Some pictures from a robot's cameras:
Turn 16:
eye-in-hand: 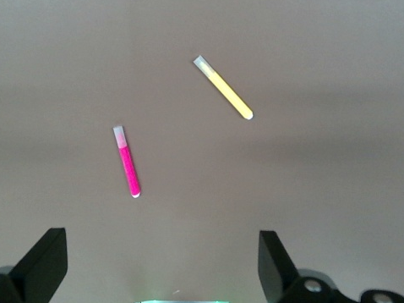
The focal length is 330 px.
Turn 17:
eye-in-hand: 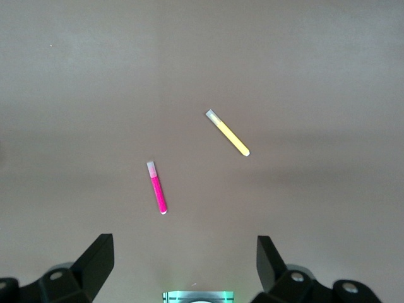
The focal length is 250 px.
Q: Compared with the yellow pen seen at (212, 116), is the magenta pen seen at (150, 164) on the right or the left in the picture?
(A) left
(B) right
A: (A)
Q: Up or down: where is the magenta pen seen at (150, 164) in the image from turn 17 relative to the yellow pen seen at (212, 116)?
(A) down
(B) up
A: (A)
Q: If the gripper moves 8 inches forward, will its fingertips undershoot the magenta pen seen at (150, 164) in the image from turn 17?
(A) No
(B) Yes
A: (B)
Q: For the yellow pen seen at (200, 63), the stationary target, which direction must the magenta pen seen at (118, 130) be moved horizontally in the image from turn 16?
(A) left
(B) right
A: (B)
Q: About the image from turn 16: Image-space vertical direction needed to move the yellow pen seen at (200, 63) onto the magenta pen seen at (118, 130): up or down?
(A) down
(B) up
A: (A)
